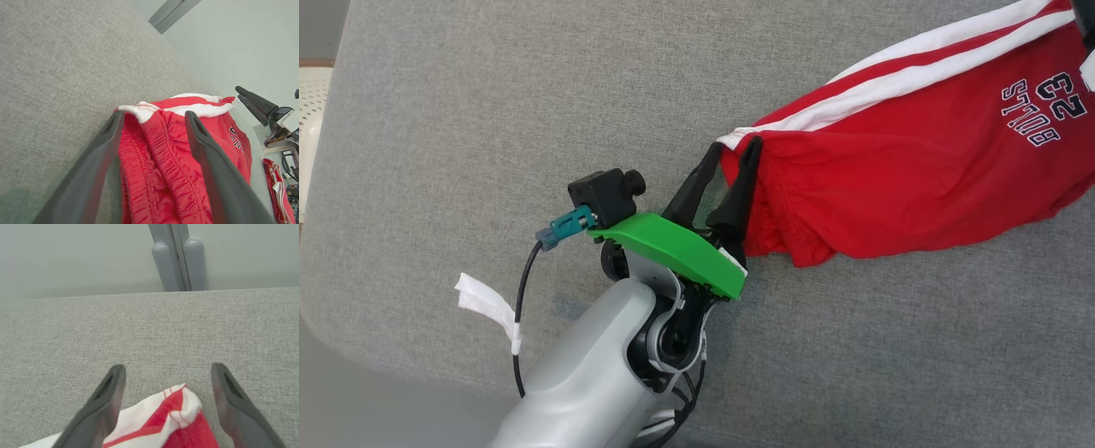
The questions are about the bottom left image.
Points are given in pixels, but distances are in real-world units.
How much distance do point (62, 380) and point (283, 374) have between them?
166 millimetres

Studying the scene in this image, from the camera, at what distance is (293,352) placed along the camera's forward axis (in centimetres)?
14.4

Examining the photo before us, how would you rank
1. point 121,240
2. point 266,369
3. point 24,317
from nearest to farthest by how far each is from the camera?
point 266,369, point 24,317, point 121,240

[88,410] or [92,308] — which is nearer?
[88,410]

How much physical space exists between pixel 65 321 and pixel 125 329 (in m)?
0.071

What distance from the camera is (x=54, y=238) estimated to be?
0.523 m

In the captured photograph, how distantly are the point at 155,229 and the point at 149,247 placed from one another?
4.4 cm

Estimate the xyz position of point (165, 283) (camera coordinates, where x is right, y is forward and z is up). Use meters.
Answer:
(0.041, 0.547, 0.129)

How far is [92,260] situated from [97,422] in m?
0.537

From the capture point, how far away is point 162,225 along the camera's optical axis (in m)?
0.432

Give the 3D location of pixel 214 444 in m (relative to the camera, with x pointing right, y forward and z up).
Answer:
(0.035, 0.113, -0.059)

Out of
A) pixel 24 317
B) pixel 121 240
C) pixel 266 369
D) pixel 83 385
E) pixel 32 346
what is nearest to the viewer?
pixel 266 369

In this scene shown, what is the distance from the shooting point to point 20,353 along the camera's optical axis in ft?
0.709

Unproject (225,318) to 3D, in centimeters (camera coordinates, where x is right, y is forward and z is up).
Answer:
(6.3, 17.9, 1.4)

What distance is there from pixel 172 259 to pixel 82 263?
231 millimetres

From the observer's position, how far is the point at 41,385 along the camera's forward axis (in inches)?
7.24

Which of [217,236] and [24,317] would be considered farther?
[217,236]

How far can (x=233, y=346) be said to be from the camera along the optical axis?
16.0 centimetres

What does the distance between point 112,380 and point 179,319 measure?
11.2 centimetres

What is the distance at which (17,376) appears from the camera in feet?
0.649

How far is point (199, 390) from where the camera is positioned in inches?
5.68

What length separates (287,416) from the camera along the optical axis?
12.1 cm

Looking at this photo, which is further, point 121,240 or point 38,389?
point 121,240
